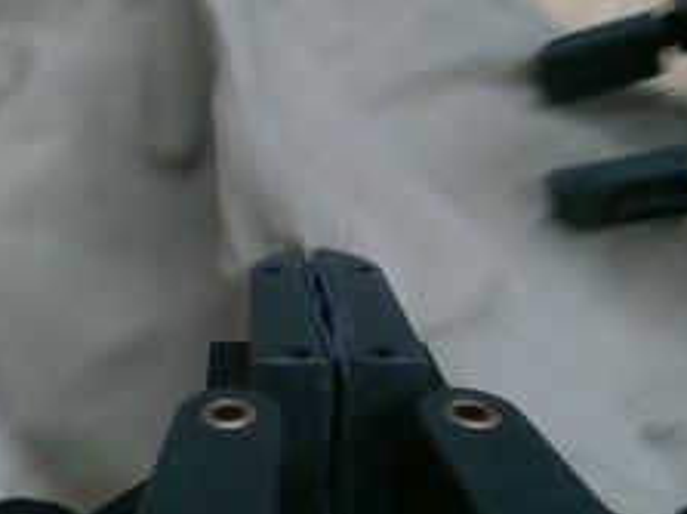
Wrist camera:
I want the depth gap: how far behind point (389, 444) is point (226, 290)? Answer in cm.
roughly 9.4 cm
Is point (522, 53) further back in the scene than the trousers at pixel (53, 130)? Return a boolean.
true
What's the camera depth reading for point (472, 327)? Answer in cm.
roughly 19.5 cm
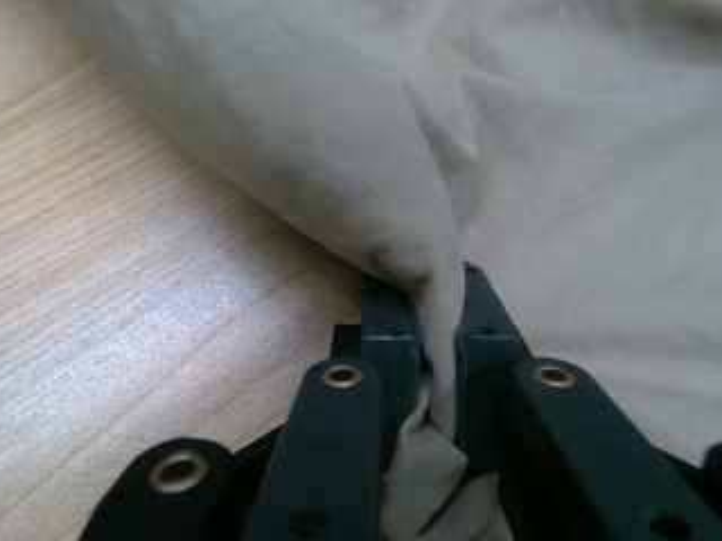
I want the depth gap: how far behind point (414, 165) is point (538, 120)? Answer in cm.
roughly 2.8 cm
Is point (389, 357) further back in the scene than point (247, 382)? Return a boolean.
false
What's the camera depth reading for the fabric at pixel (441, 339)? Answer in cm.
roughly 8.3 cm
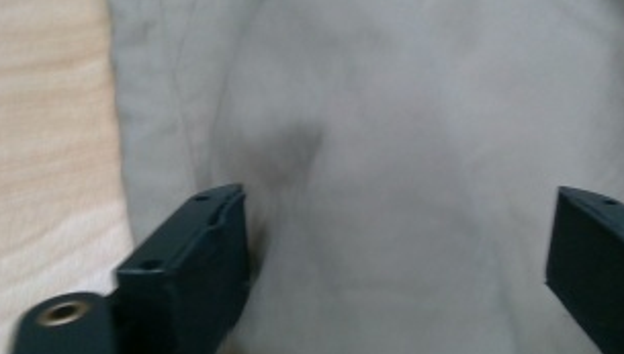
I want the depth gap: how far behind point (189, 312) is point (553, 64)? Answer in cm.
roughly 9.3 cm
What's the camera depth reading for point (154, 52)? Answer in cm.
roughly 16.9 cm
